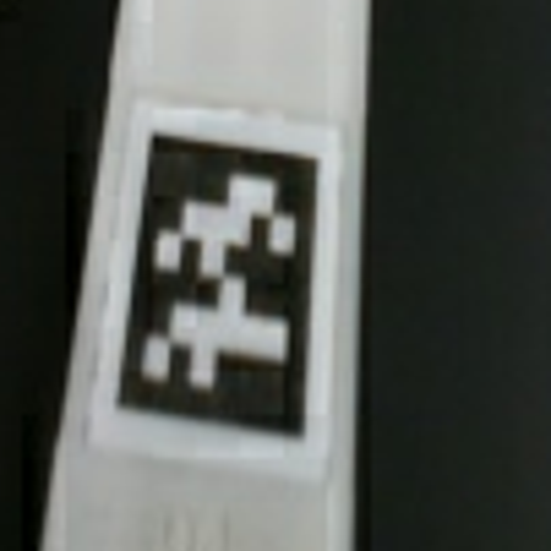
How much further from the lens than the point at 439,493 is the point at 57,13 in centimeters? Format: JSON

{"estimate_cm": 2.4}

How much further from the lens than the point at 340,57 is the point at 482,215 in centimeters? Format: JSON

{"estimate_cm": 2.8}

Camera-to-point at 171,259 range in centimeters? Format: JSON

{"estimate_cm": 9.4}

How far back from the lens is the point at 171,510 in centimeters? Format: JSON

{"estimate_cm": 8.5}

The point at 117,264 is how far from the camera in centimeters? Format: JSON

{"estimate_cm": 9.4}

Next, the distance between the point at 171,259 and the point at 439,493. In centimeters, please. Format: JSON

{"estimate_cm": 4.5}

